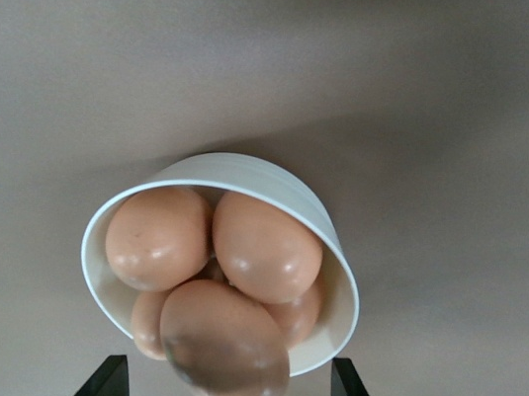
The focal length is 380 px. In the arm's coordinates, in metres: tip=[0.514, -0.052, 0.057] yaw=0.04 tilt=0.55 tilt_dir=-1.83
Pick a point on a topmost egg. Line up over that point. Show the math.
Topmost egg: at (223, 345)
Where the gripper would land: (233, 368)
Error right in the picture ≈ -0.002 m
Error up in the picture ≈ 0.023 m
Picture right, in the arm's axes = (cos(yaw), sin(yaw)) = (cos(0.04), sin(0.04)) = (0.999, 0.040)
Picture up, in the arm's axes = (-sin(yaw), cos(yaw)) = (-0.040, 0.999)
Move = error right × picture right + error up × picture up = -0.002 × (0.999, 0.040) + 0.023 × (-0.040, 0.999) = (-0.003, 0.023) m
Target = tip + move = (0.514, -0.052) + (-0.003, 0.023) = (0.511, -0.029) m
Distance to move = √((-0.003)² + 0.023²) = 0.023 m
Lined up already (within 0.02 m)? 0.023 ≥ 0.02, so no
